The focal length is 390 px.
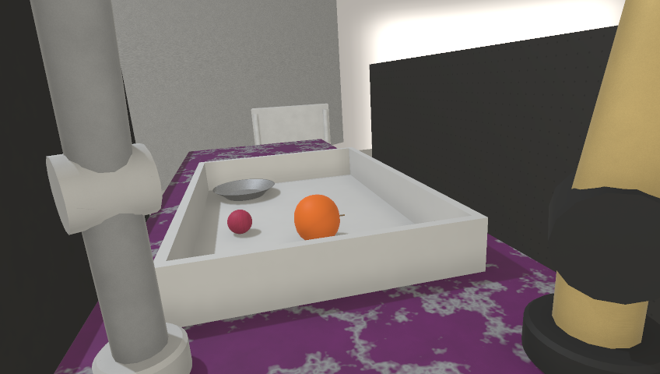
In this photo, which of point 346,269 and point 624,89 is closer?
point 624,89

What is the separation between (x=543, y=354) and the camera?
1.069 ft

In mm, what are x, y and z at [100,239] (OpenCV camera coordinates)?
(-175, 40, 295)

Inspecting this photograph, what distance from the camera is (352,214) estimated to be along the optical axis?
0.74 m

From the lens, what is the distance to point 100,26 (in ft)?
0.83

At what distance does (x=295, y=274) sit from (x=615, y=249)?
30.2 cm

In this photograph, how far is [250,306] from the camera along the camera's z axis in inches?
17.42

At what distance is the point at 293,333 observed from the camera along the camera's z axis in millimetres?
406

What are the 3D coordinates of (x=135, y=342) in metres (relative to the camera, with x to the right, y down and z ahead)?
(-0.162, 0.129, 0.321)

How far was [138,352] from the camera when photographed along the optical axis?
324 mm

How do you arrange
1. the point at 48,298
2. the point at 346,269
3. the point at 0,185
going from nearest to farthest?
the point at 346,269
the point at 0,185
the point at 48,298

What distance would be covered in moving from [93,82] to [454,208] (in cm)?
44.5

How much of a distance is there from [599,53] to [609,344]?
0.56m

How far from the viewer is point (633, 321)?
0.986ft

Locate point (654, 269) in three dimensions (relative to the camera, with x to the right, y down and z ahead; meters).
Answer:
(0.225, 0.057, 0.268)

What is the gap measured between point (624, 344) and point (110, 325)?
1.353ft

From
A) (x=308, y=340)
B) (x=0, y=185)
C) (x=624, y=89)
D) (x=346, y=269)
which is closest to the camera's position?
(x=624, y=89)

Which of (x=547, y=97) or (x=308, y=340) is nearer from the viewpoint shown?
(x=308, y=340)

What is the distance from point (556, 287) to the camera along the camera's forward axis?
340mm

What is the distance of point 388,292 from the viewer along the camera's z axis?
0.47m

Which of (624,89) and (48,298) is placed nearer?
(624,89)

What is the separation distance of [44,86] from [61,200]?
2.521ft

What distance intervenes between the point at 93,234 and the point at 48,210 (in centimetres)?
65.8
